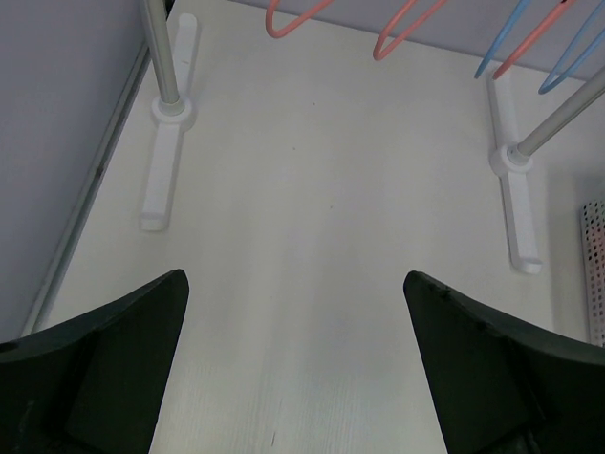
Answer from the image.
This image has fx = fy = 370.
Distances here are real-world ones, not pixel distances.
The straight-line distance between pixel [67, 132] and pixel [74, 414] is 497 millimetres.
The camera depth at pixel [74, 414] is 74 millimetres.
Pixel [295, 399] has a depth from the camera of 430 millimetres.
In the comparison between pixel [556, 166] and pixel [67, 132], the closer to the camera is pixel [67, 132].
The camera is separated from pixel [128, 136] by 529 millimetres.
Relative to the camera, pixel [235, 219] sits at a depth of 503 millimetres.
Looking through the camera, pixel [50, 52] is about 412 millimetres away.
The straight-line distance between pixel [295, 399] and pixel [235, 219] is 238 millimetres.
